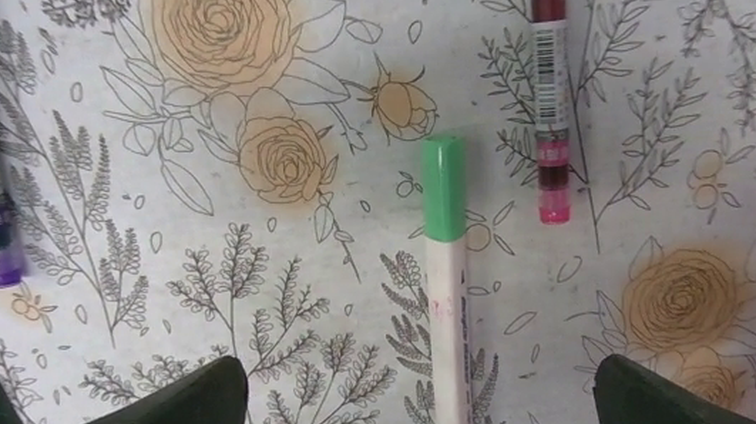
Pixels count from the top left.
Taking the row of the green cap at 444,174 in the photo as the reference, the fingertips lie below it.
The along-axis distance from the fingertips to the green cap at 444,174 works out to 61 millimetres.
